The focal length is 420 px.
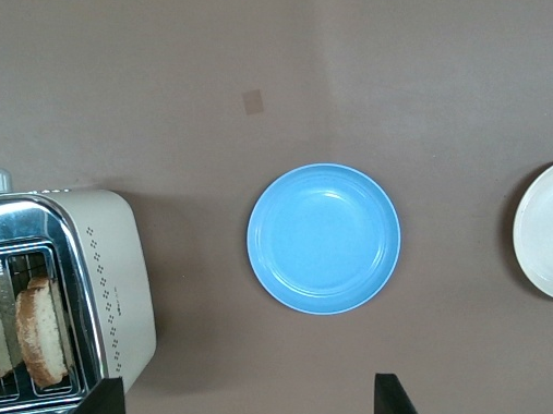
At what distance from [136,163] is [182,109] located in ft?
0.311

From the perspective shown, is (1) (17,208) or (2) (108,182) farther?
(2) (108,182)

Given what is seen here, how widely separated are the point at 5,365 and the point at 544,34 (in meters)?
0.728

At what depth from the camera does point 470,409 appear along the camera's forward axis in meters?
0.588

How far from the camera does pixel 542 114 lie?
1.835 feet

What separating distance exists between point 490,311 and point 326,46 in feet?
1.390

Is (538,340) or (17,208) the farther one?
(538,340)

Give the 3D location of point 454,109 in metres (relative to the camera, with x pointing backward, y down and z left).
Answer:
(-0.559, -0.128, -0.234)

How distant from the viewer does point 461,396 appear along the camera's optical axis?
23.09 inches

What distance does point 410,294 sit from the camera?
0.577m

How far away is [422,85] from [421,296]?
284 mm

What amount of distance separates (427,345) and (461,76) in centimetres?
36.8

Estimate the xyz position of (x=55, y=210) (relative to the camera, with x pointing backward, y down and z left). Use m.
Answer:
(-0.390, 0.004, 0.205)

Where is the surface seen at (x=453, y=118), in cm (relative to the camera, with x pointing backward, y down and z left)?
(-56.0, -11.7, -23.3)

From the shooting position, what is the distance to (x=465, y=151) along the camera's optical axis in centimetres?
56.3

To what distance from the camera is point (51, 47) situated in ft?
1.824

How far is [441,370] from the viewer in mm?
584

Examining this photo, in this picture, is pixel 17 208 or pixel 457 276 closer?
pixel 17 208

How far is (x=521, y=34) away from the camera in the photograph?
1.813 ft

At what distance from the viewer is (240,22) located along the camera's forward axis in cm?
55.3

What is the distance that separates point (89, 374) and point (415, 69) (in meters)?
0.522
